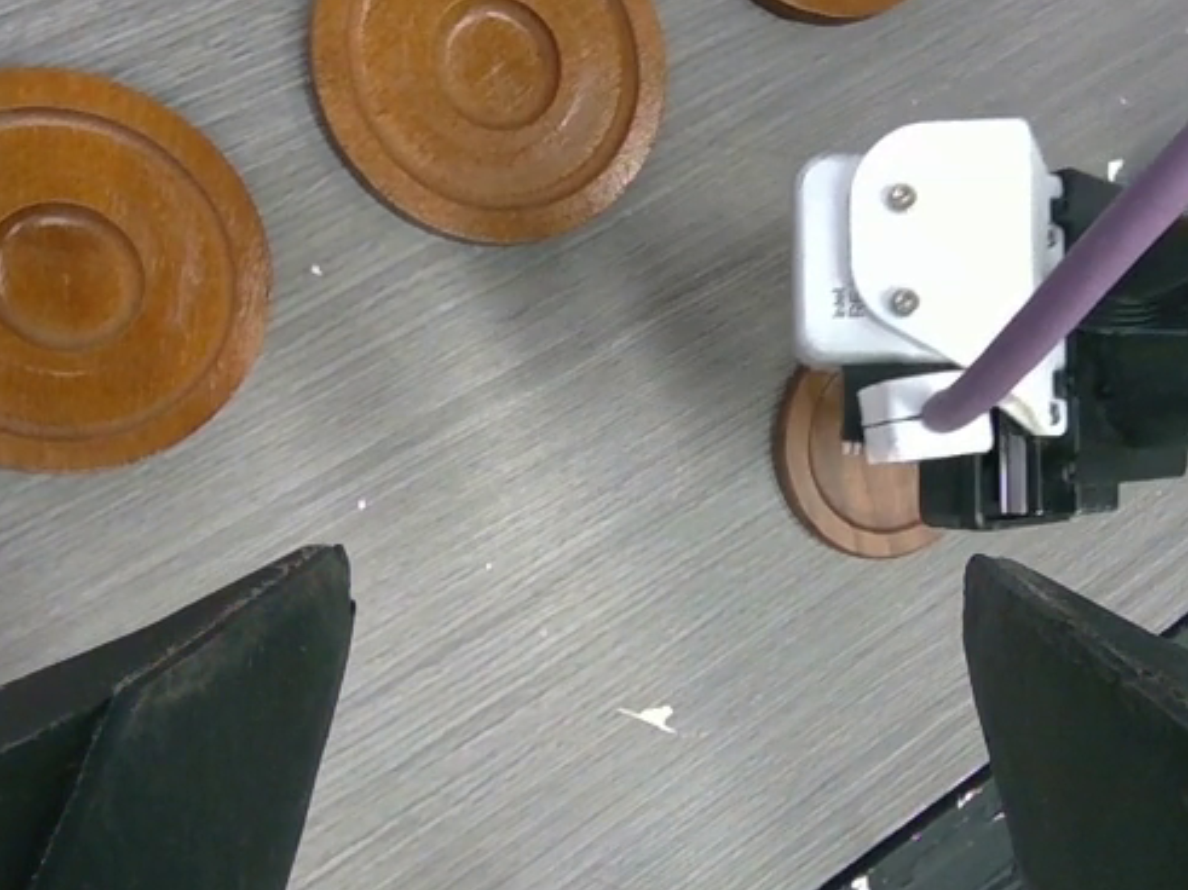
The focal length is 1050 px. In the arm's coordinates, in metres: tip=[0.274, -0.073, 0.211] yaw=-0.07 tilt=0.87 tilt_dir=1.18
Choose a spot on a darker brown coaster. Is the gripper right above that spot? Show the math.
Darker brown coaster: pixel (39, 230)
Where the gripper would land: (444, 460)
Offset right in the image ≈ -0.111 m
Offset up in the image ≈ 0.067 m
Image right, in the arm's axes = (cos(yaw), sin(yaw)) = (cos(-0.07), sin(-0.07)) = (0.998, -0.070)
Image up, in the arm's axes = (-sin(yaw), cos(yaw)) = (0.070, 0.998)
Move = offset right · image right + offset up · image up = -0.111 · (0.998, -0.070) + 0.067 · (0.070, 0.998) = (-0.106, 0.075) m
Goal = tip + move = (0.274, -0.073) + (-0.106, 0.075) = (0.168, 0.002) m
Length of the move = √((-0.106)² + 0.075²) = 0.130 m
Lined up (within 0.02 m)? 0.130 ≥ 0.02, so no
